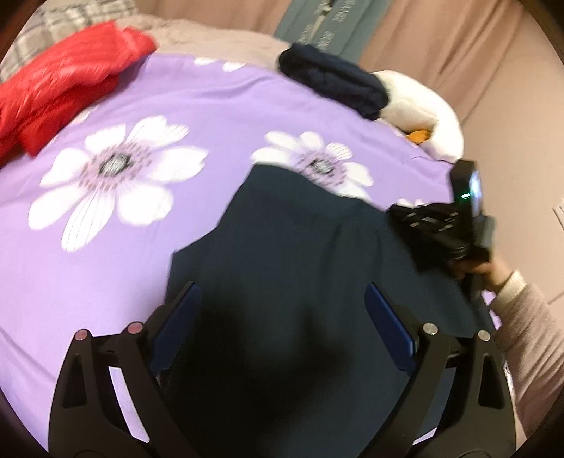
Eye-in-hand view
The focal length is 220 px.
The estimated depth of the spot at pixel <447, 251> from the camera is 0.214 meters.
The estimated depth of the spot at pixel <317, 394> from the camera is 0.130 meters.
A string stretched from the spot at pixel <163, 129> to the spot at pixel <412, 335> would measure 0.390 meters.
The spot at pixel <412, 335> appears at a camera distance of 0.065 meters.
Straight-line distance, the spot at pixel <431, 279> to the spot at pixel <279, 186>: 0.250 meters.
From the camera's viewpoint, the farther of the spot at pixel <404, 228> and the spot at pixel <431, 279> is the spot at pixel <404, 228>.
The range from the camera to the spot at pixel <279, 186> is 0.255 meters.
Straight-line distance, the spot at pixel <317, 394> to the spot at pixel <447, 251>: 0.222 meters.
